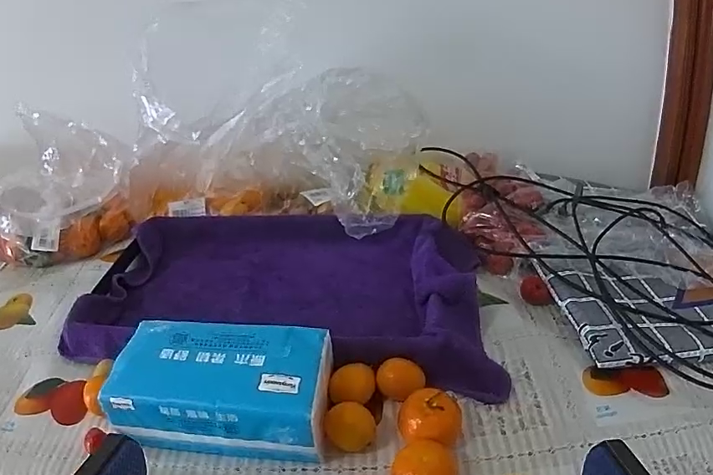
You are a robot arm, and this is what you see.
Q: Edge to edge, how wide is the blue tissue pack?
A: 3.7 in
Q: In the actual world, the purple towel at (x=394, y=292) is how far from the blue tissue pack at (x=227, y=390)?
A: 8.6 in
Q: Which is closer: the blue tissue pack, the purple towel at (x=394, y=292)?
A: The blue tissue pack
